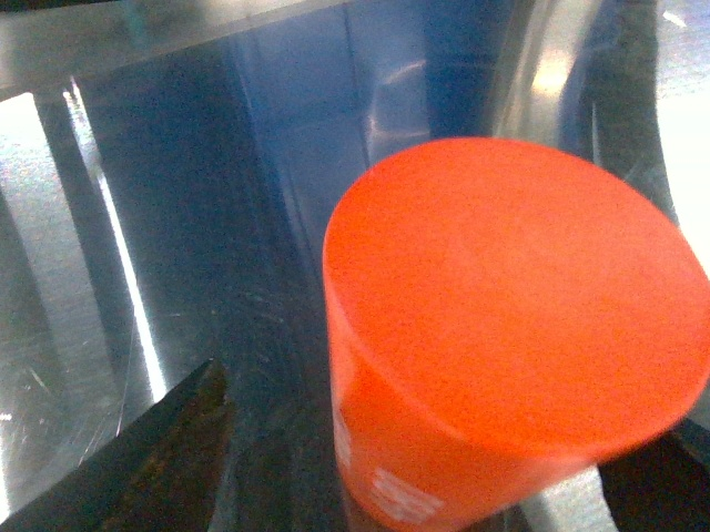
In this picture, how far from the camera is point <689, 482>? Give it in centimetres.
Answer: 6.9 centimetres from the camera.
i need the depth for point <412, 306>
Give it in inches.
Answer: About 2.1 inches.
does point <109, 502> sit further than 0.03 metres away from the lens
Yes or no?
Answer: Yes
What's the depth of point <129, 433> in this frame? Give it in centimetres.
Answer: About 7.3 centimetres.
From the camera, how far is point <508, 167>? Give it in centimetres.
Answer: 6.5 centimetres.
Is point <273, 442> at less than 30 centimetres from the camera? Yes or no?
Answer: Yes
